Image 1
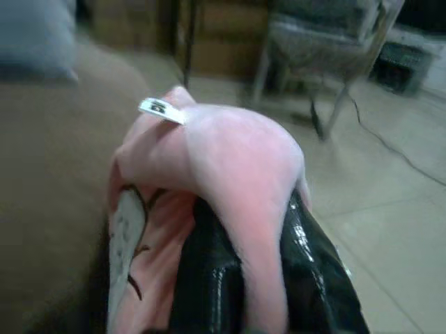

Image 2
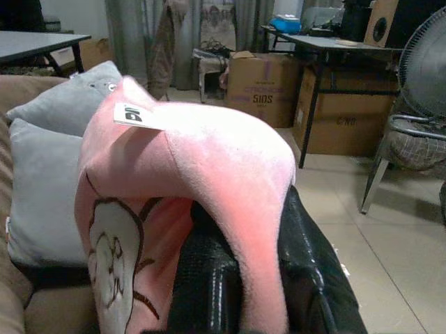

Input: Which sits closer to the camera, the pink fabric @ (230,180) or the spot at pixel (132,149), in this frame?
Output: The pink fabric @ (230,180) is closest.
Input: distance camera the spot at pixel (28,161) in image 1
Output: 22.7 centimetres, roughly.
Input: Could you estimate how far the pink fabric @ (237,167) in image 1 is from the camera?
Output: Estimated at 6.8 centimetres.
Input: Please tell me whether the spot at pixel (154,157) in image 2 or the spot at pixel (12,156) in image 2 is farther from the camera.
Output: The spot at pixel (12,156) in image 2 is more distant.
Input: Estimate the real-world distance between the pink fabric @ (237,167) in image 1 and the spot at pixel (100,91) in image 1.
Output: Looks like 33.3 centimetres.
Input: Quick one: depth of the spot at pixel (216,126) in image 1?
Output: It's 7.8 centimetres away.
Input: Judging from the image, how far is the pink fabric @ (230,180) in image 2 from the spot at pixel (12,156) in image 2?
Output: approx 56.5 centimetres
